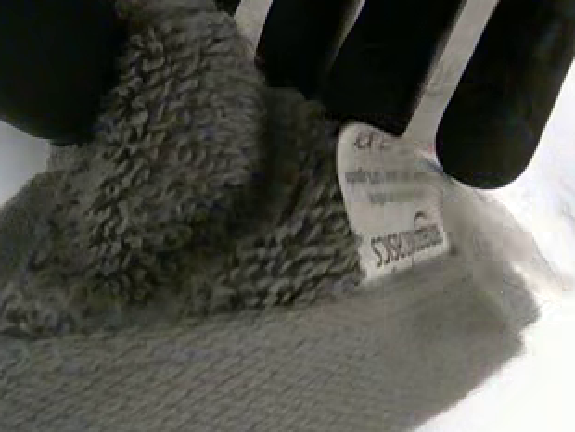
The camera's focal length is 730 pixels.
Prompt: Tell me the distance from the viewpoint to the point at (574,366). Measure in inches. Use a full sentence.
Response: From where the picture was taken, the point at (574,366) is about 11.4 in away.

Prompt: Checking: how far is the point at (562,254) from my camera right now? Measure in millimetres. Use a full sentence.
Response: Measured from the camera, the point at (562,254) is 319 mm away.

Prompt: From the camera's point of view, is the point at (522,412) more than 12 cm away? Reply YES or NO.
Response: YES

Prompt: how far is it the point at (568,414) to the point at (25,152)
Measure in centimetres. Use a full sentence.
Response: From the point at (568,414) to the point at (25,152) it is 21.3 cm.

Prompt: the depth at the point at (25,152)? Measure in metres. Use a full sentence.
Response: Along the camera's viewing axis, the point at (25,152) is 0.218 m out.

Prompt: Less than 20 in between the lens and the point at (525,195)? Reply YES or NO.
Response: YES

